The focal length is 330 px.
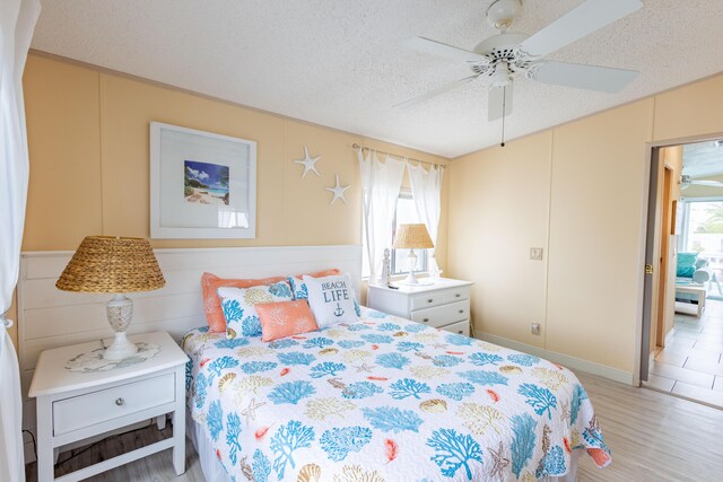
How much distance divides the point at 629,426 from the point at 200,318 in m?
3.12

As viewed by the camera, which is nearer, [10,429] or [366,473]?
[366,473]

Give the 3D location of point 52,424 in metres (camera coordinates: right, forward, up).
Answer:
(-1.36, 1.46, -0.81)

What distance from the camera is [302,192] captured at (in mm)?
2988

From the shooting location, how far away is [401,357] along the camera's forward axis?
6.06ft

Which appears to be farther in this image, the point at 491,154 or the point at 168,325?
the point at 491,154

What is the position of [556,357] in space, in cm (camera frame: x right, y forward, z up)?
(196, 333, -117)

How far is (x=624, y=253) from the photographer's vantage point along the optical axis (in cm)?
292

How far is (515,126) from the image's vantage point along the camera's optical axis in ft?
10.8

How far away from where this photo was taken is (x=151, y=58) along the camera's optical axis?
196cm

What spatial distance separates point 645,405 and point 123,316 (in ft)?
12.0

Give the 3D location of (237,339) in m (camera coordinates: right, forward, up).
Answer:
(-0.78, 2.07, -0.62)

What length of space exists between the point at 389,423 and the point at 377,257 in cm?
241

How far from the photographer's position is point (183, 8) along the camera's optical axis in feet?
5.25

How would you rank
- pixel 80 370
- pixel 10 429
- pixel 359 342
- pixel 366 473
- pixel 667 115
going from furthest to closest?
pixel 667 115
pixel 359 342
pixel 80 370
pixel 10 429
pixel 366 473

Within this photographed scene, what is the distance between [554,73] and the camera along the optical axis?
1636mm

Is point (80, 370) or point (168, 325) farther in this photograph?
point (168, 325)

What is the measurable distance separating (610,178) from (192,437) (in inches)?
151

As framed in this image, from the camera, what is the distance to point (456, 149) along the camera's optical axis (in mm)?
3949

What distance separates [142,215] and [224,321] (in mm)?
895

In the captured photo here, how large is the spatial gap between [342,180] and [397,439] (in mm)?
2532

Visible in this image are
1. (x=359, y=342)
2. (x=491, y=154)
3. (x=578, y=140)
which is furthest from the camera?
(x=491, y=154)

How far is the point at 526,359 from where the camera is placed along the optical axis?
5.90 feet
